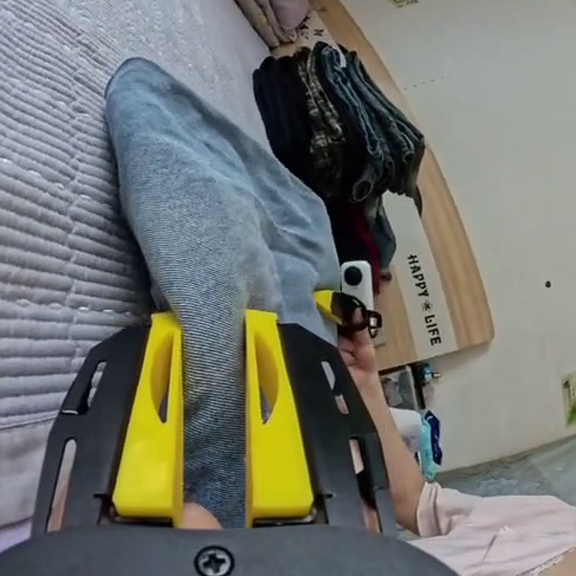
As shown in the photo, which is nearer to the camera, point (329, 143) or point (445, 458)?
point (329, 143)

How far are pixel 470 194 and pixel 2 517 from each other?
5.227ft

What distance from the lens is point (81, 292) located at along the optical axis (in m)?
0.152

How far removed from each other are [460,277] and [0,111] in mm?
1416

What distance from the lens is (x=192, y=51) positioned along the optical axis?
0.465 meters

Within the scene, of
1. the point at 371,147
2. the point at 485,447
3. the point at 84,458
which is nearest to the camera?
the point at 84,458

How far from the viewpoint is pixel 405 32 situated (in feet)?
4.734

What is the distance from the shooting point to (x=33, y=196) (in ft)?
0.424

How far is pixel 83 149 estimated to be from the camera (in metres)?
0.172

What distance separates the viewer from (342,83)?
816 mm

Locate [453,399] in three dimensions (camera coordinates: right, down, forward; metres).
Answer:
(0.702, 0.444, 1.272)

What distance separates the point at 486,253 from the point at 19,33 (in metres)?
1.514

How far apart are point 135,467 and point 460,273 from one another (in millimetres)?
1405

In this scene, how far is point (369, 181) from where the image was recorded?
0.831 meters

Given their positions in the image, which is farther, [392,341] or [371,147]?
[392,341]

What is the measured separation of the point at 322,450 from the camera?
2.87 inches

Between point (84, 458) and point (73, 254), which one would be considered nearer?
point (84, 458)

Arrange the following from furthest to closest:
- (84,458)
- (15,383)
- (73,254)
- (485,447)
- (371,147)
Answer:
(485,447), (371,147), (73,254), (15,383), (84,458)

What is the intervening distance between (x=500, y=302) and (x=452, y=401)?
17.60 inches

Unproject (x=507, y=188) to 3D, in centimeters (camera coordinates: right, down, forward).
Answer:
(97.1, -42.7, 127.4)

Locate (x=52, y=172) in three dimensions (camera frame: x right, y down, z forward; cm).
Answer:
(-12.4, -6.5, 14.4)

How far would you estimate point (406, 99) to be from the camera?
1.404 m

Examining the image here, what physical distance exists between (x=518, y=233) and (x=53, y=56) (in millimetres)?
1581
